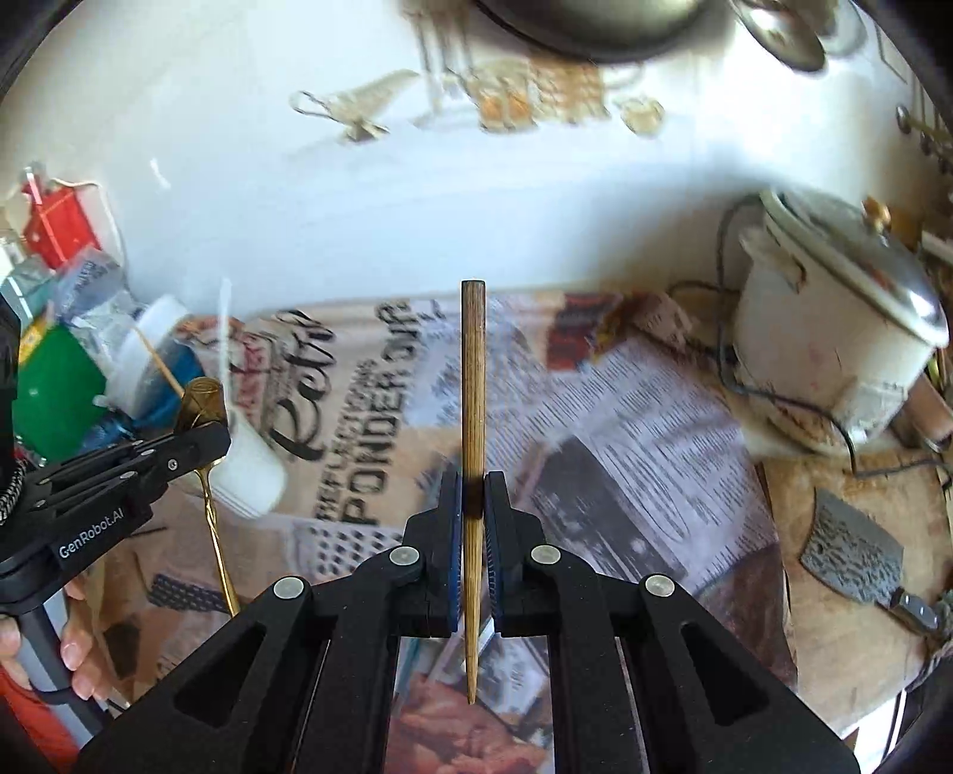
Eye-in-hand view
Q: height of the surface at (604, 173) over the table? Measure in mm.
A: 188 millimeters
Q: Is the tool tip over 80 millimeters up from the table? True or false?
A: true
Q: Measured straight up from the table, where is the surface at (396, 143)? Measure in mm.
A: 241 millimeters
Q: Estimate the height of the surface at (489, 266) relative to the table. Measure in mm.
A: 77 millimeters
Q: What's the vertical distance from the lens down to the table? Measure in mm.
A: 300 millimeters
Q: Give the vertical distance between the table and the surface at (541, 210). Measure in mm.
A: 145 millimeters
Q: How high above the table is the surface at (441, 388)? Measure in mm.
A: 0 millimeters
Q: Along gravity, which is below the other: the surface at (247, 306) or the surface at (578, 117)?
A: the surface at (247, 306)
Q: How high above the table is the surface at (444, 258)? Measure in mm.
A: 93 millimeters
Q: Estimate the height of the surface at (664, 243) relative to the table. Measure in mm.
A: 104 millimeters
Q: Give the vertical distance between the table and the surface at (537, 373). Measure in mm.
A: 0 millimeters
